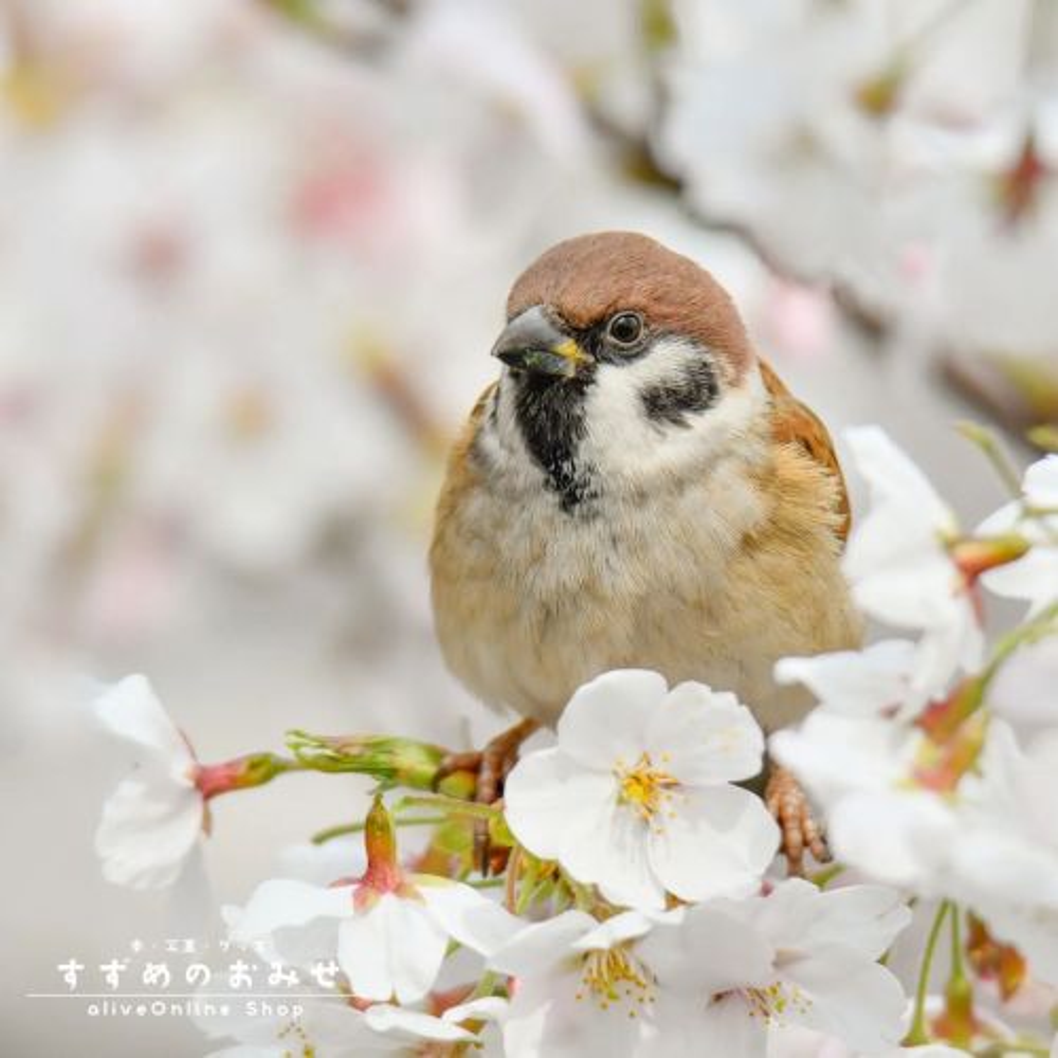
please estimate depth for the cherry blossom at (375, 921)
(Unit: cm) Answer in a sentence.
The range from the camera to the cherry blossom at (375, 921) is 45 centimeters.
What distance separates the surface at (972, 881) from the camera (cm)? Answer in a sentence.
The estimated depth of the surface at (972, 881) from the camera is 41 centimeters.
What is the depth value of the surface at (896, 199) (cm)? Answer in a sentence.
Measured from the camera, the surface at (896, 199) is 59 centimeters away.
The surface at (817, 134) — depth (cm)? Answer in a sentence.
The surface at (817, 134) lies at roughly 61 centimeters from the camera.
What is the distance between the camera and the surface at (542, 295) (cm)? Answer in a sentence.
The surface at (542, 295) lies at roughly 55 centimeters from the camera.
